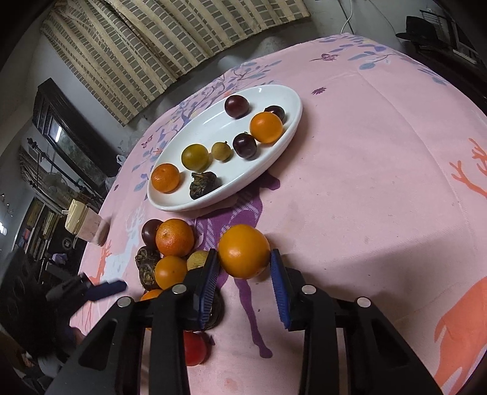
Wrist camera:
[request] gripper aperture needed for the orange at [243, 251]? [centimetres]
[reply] Roughly 3 centimetres.
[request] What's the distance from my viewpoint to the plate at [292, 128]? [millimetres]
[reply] About 163 millimetres from the camera.
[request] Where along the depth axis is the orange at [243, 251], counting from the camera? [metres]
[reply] 0.11 metres or so.
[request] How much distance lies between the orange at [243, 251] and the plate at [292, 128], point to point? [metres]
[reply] Roughly 0.12 metres.
